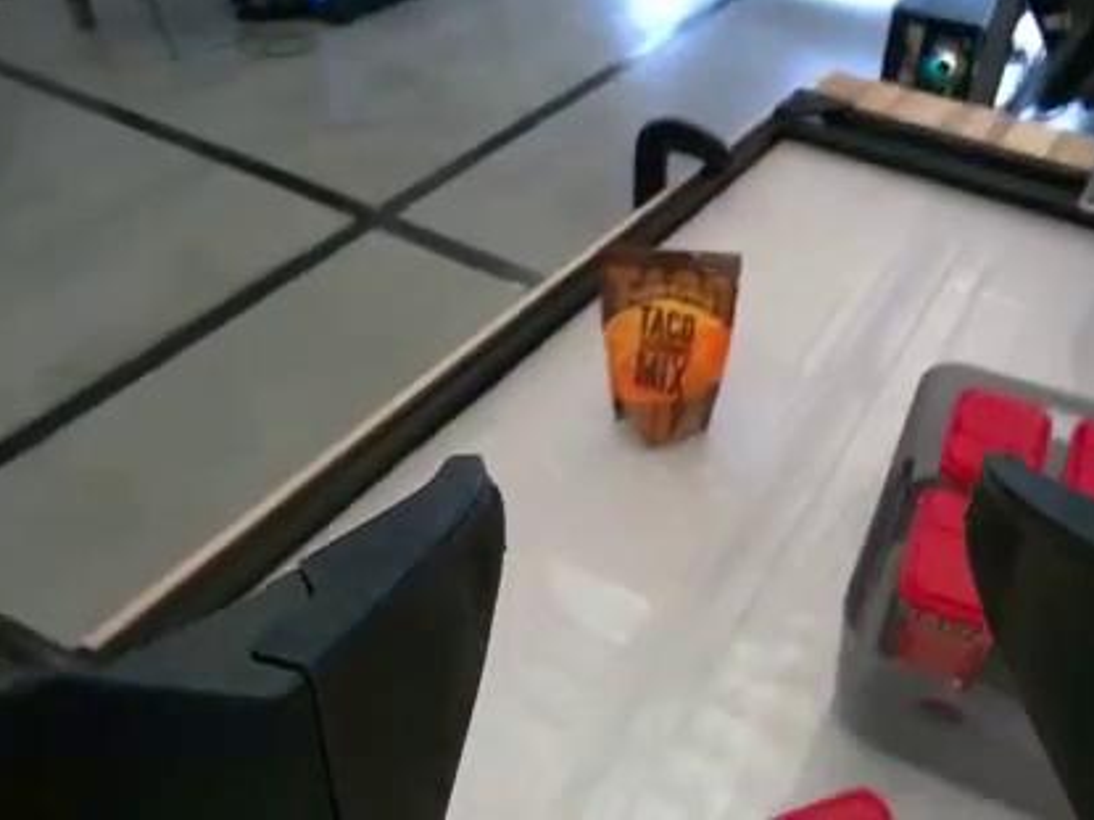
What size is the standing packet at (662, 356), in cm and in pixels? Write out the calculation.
Real span ~ 12.5 cm
Endpoints: (654, 445), (672, 250)
Span in pixels = sqrt((672 - 654)**2 + (445 - 250)**2) = 196 px
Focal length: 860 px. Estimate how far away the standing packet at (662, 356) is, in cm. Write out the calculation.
Distance = focal length * real span / span in pixels = 860 * 12.5 / 196 = 54.8 cm
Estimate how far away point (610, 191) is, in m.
2.568
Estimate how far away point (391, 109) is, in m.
3.006
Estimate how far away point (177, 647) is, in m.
0.062
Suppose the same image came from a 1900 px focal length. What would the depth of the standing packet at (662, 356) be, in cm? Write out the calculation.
Distance = focal length * real span / span in pixels = 1900 * 12.5 / 196 = 121.2 cm
